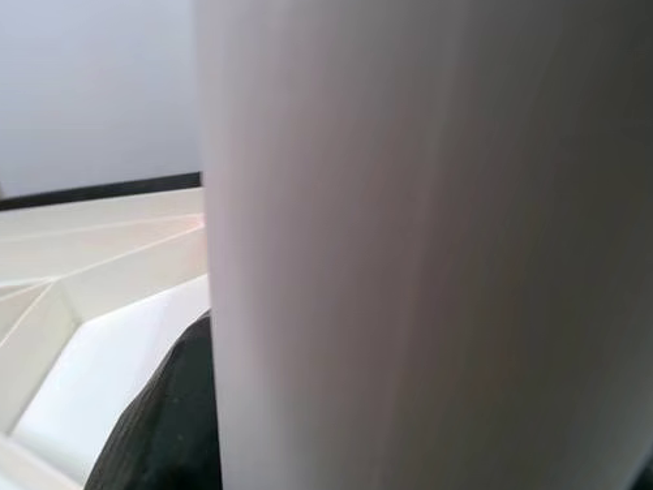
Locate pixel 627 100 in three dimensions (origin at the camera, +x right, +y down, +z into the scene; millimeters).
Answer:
(25, -12, 44)

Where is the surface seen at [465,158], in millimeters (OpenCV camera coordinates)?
(12, -7, 46)

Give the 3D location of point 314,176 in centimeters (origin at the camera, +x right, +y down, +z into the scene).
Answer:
(-0.1, -0.6, 4.8)

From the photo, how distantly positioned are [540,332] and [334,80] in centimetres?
3.1

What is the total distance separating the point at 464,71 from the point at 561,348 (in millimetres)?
29

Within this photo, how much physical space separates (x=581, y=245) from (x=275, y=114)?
0.100ft

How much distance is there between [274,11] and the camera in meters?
0.05

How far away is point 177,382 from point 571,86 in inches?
2.09

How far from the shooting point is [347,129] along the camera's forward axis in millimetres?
46

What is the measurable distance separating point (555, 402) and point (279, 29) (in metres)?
0.05

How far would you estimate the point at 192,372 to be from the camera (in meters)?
0.07

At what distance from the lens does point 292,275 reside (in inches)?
2.07

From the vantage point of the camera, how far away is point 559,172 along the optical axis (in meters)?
0.05

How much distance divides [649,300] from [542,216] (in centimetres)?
1.5

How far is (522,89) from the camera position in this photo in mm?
44

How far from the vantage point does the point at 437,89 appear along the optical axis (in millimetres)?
44

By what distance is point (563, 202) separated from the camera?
0.05 metres

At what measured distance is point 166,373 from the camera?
0.07 m
